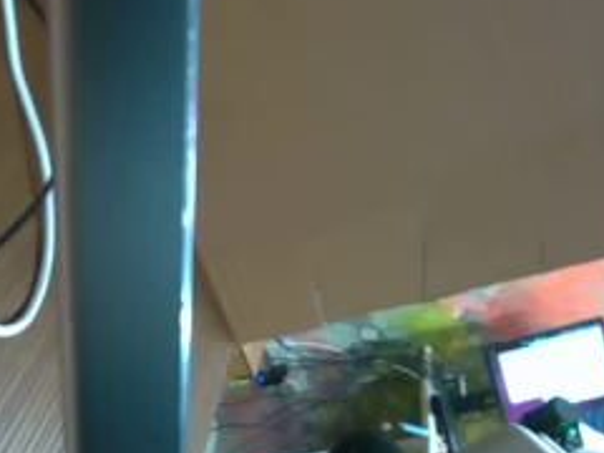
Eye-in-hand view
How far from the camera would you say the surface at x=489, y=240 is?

About 861 millimetres from the camera.

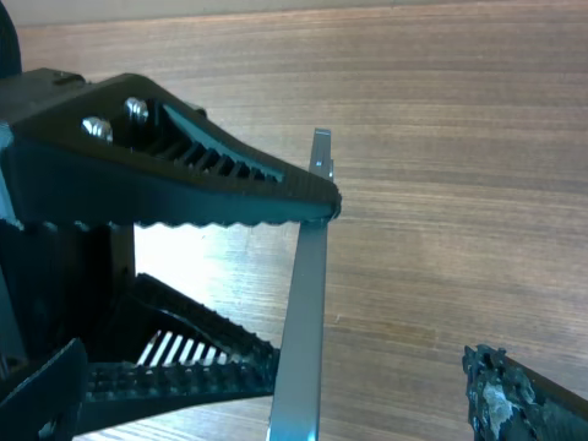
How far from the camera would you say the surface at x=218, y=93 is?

About 493 millimetres from the camera.

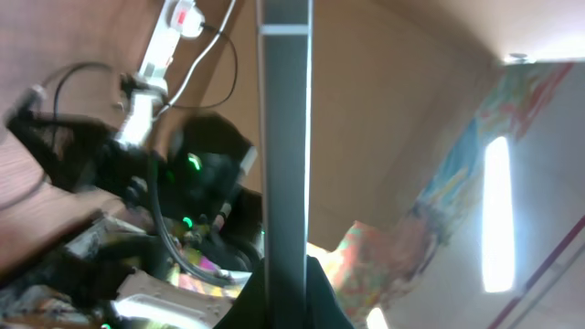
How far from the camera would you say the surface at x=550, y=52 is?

About 666 millimetres from the camera.

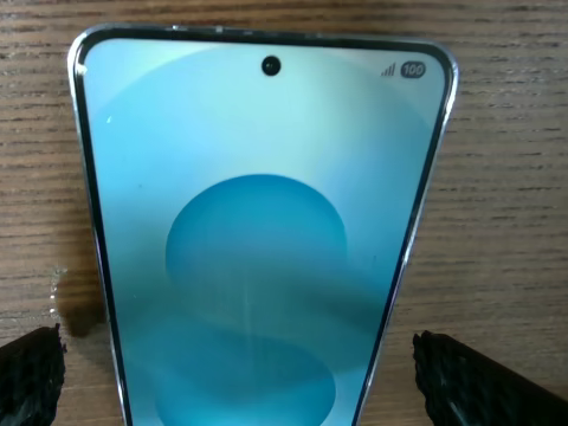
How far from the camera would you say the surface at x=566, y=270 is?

About 117 millimetres from the camera.

